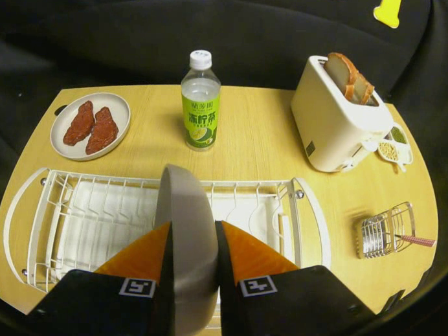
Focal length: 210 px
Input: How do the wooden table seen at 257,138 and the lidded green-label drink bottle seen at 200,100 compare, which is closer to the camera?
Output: That's the lidded green-label drink bottle.
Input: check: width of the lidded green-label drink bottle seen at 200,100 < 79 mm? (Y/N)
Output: Y
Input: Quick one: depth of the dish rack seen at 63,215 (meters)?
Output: Close to 0.307 m.
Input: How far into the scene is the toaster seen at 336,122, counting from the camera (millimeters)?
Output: I'd say 287 mm.
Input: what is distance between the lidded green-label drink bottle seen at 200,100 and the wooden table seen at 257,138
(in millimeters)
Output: 192 mm
